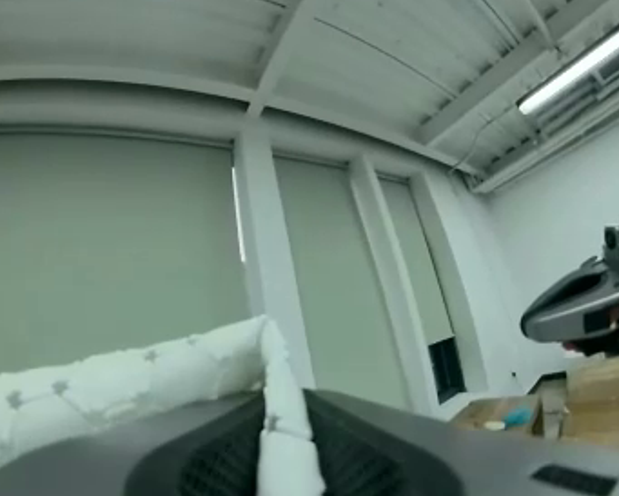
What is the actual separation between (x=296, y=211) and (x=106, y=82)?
1.432m

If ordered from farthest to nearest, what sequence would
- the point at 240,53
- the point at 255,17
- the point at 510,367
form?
the point at 510,367, the point at 240,53, the point at 255,17

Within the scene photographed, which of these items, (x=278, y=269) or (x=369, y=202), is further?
(x=369, y=202)

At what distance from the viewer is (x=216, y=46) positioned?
1.331m

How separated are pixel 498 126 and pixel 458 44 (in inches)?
53.24

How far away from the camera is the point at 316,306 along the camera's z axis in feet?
5.254

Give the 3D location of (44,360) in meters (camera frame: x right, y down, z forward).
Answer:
(-1.090, 0.467, 0.787)

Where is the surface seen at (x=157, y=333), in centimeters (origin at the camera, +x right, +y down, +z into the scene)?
(-68.9, 38.9, 110.0)

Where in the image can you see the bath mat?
[73, 389]

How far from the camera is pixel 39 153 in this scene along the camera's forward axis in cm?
102.6

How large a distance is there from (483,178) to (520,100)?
1.414 m

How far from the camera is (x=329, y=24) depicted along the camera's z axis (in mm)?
1373

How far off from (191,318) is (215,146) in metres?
1.093

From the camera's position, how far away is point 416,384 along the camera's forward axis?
1661 mm

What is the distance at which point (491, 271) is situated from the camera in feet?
8.749

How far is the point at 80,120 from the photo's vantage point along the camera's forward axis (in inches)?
45.73

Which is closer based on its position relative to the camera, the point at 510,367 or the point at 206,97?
the point at 206,97

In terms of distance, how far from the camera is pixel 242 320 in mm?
1348
